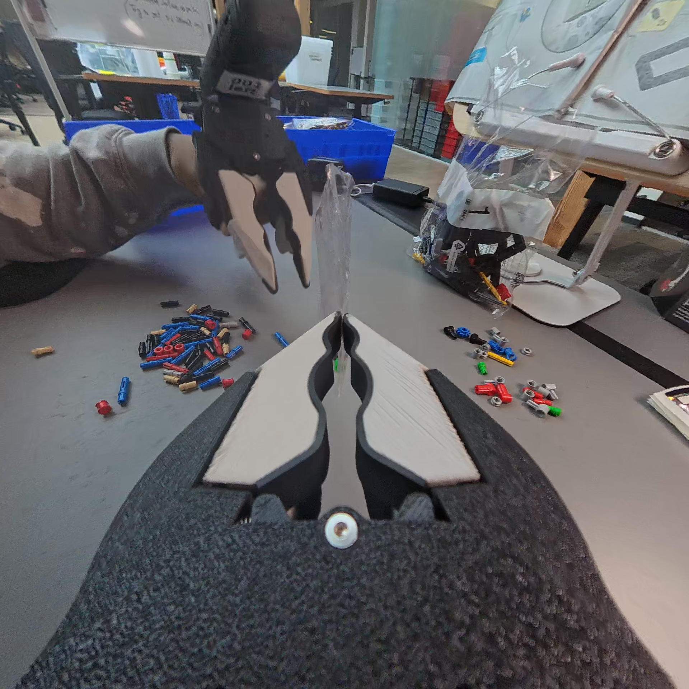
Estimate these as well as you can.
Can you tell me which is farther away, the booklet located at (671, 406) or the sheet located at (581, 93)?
sheet
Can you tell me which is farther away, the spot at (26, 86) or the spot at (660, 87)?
spot at (26, 86)
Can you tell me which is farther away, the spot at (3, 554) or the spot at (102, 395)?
spot at (102, 395)
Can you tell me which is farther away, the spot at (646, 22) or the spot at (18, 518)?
spot at (646, 22)
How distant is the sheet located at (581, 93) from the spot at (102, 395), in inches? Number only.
19.5
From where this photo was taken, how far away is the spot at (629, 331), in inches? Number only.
12.8
